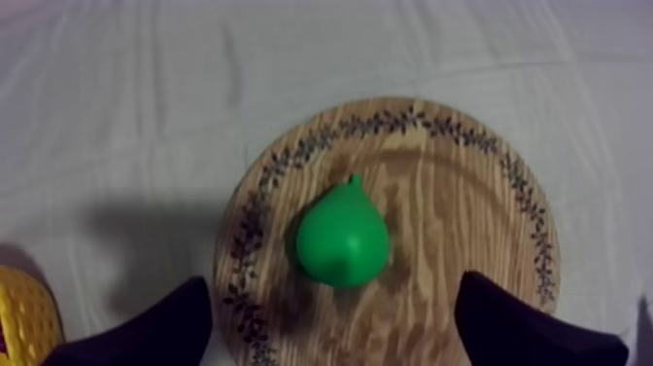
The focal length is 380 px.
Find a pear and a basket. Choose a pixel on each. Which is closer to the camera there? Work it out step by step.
Pear: pixel (341, 237), depth ~ 29.0 cm
Basket: pixel (24, 316), depth ~ 19.8 cm
Compare the depths: 19.8 < 29.0
Closer to the camera: basket
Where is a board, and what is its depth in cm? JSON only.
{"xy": [456, 195], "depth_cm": 34.6}
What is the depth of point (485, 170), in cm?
34.8
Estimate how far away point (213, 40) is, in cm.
36.7
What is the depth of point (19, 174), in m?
0.307
